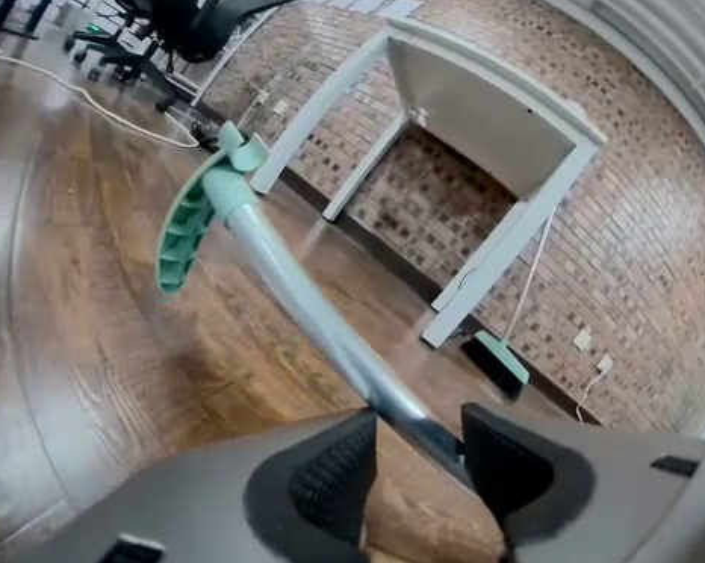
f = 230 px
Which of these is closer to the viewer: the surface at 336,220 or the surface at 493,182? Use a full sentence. For the surface at 336,220 versus the surface at 493,182, closer to the camera is the surface at 493,182.
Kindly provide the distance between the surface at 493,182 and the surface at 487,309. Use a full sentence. The direct distance between the surface at 493,182 and the surface at 487,309 works out to 63.6 centimeters.
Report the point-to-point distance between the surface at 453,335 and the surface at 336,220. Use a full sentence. distance from the surface at 453,335 to the surface at 336,220 is roughly 81.8 centimeters
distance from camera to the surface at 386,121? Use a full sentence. The estimated depth of the surface at 386,121 from the camera is 108.6 centimeters.
